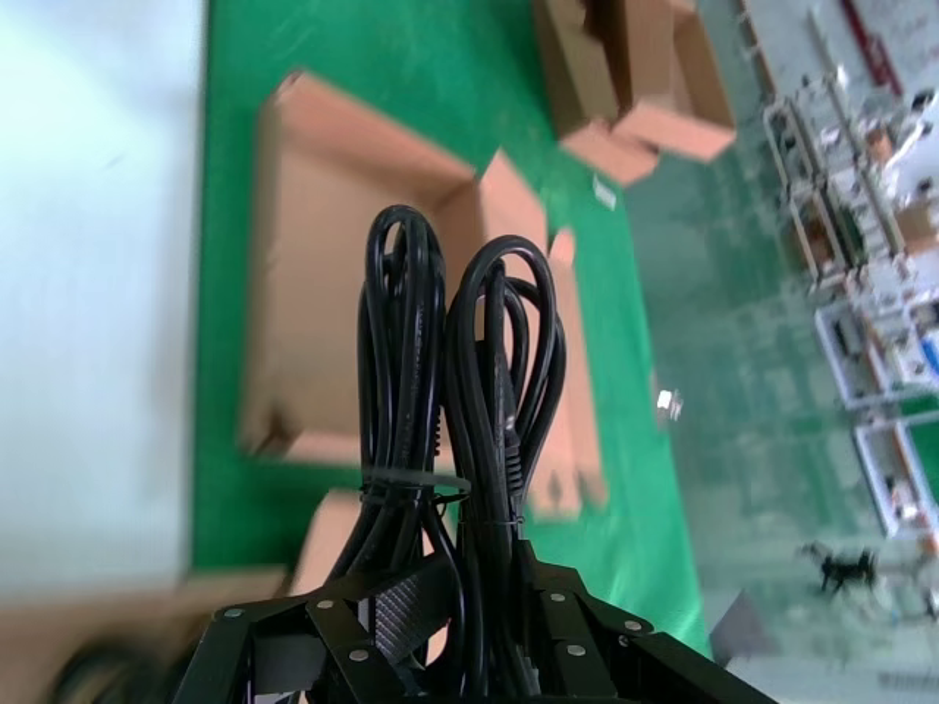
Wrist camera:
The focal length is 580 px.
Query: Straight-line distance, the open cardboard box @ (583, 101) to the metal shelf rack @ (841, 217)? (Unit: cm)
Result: About 521.2 cm.
